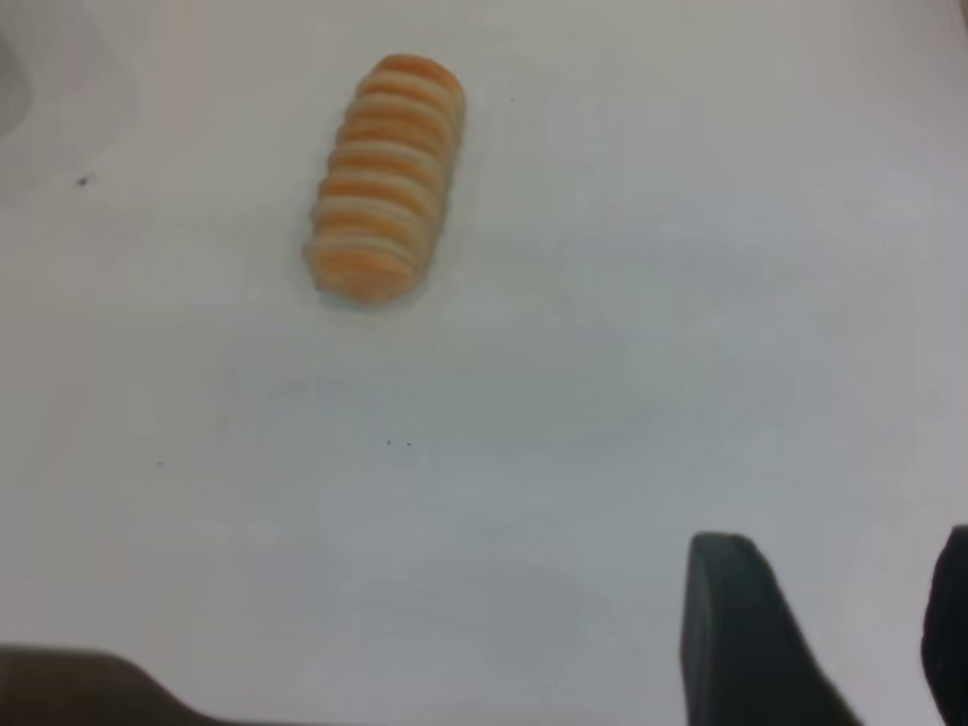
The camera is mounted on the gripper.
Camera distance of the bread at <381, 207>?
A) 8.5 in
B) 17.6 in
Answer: B) 17.6 in
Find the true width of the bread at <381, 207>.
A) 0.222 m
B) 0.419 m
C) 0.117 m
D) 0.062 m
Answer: D) 0.062 m
